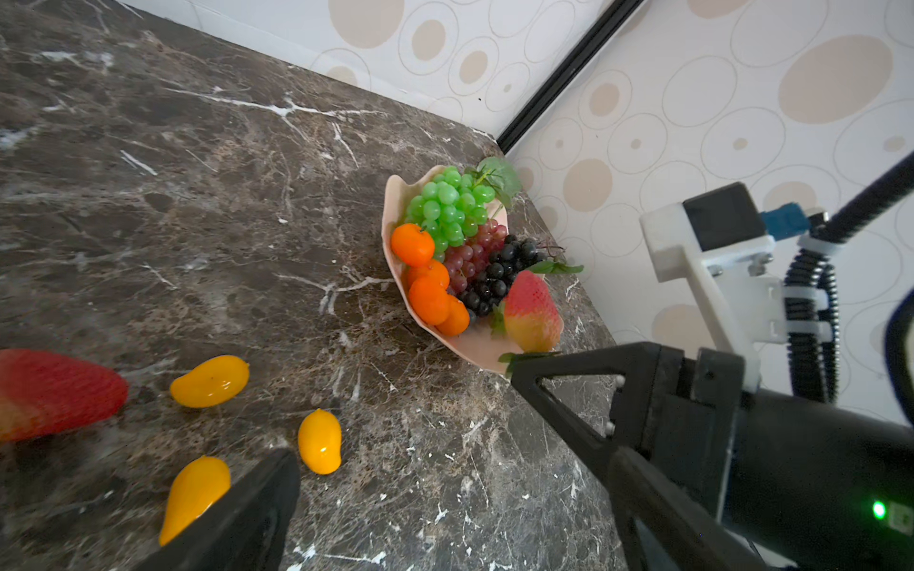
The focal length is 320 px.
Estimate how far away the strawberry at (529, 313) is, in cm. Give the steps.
Physical size ≈ 3.5 cm
Opposite edges: (504, 325), (553, 303)
Size in the image = √((553 - 504)² + (325 - 303)²) = 54 px
Distance = focal length × physical size / size in the image = 320 × 3.5 / 54 = 20.7 cm
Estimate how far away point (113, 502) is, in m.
0.163
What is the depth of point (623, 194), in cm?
65.4
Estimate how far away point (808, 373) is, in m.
0.135
